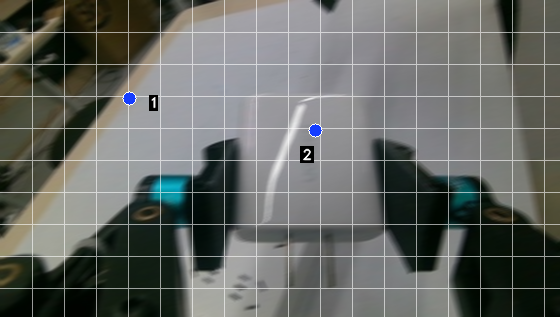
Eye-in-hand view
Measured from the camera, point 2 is 8.8 centimetres away.
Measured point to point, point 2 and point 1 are 47.1 centimetres apart.
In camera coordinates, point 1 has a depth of 47.1 centimetres.
